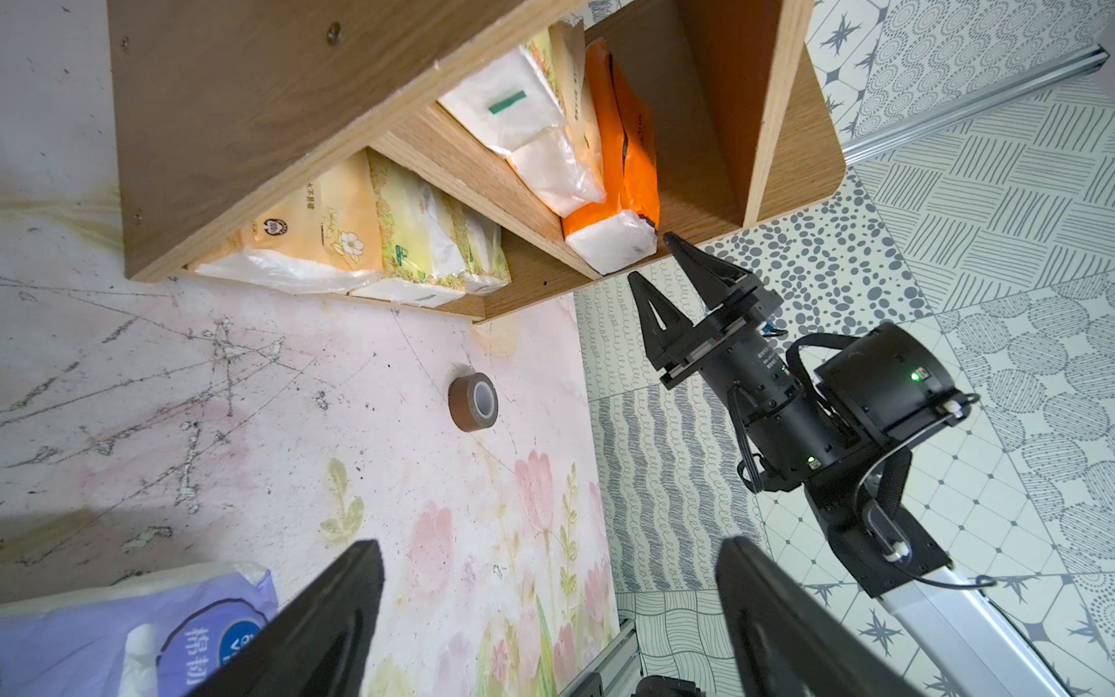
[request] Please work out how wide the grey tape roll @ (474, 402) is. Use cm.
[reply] About 5.5 centimetres across.
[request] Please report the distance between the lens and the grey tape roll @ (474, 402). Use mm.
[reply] Maybe 407 millimetres.
